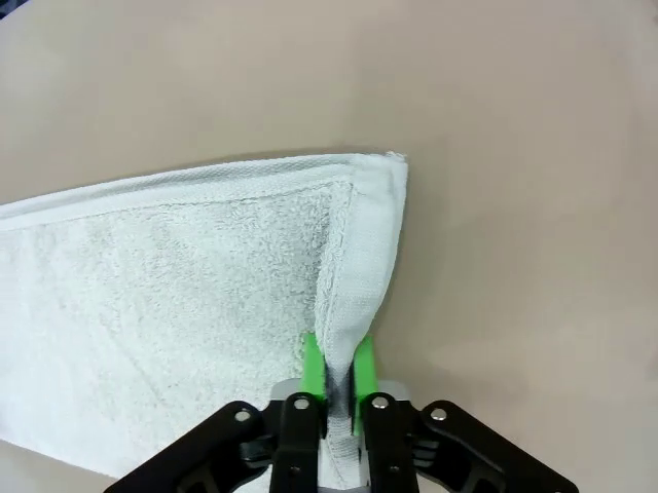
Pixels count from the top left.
How far apart are the cloth at <175, 298> and the surface at <234, 339> in real space, point to point?
A: 51 millimeters B: 33 millimeters C: 21 millimeters D: 80 millimeters
B: 33 millimeters
How far does the surface at <283, 331> sit from the surface at <499, 354>?
A: 98 millimeters B: 62 millimeters
A: 98 millimeters
I want to know how far the surface at <520, 229> is from the surface at <404, 342>.
A: 35 millimeters B: 69 millimeters
B: 69 millimeters
depth of the cloth at <175, 298>
A: 158 millimeters B: 270 millimeters
A: 158 millimeters
